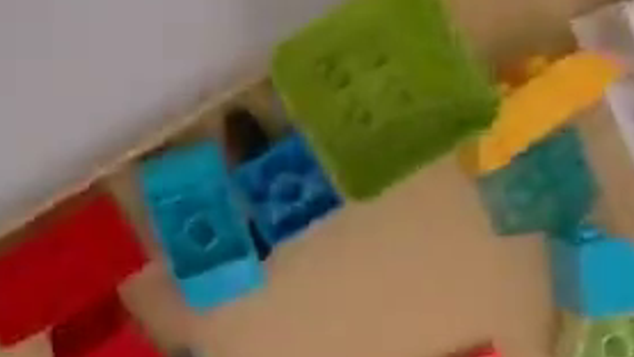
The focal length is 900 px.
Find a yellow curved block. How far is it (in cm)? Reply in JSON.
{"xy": [559, 90], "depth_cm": 33.4}
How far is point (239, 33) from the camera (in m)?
0.358
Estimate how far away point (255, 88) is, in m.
0.356
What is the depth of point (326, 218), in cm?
33.6
